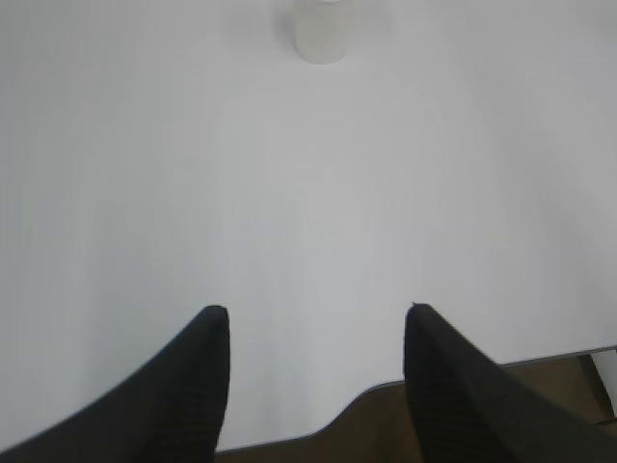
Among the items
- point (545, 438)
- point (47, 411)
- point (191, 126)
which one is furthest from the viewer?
point (191, 126)

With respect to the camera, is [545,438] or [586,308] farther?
[586,308]

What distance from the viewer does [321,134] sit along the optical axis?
0.445m

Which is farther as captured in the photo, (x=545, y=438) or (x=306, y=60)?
(x=306, y=60)

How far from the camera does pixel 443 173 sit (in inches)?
16.80

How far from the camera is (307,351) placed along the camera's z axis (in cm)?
34.4

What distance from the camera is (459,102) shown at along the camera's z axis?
1.540 ft

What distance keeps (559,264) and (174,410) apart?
1.245 feet

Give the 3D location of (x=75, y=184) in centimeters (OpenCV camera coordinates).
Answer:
(-20.0, -2.7, 41.0)

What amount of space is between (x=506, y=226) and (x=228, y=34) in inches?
13.43

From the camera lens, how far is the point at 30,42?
495 millimetres

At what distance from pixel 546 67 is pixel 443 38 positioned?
0.109m

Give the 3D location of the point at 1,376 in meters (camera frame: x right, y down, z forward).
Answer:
(-0.212, 0.111, 0.330)

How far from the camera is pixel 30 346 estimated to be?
1.119ft

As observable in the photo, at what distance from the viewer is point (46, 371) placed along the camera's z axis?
333 millimetres

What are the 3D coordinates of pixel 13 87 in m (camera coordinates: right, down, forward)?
(-0.286, -0.124, 0.463)

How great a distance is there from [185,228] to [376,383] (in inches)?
7.58

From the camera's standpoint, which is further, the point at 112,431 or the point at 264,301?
the point at 264,301

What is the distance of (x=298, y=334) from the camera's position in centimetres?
35.1

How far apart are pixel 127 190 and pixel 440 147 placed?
282 millimetres

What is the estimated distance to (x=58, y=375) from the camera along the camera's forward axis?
0.332 metres

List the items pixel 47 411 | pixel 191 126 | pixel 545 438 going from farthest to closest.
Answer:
1. pixel 191 126
2. pixel 47 411
3. pixel 545 438

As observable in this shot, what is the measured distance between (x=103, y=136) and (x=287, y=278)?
219mm
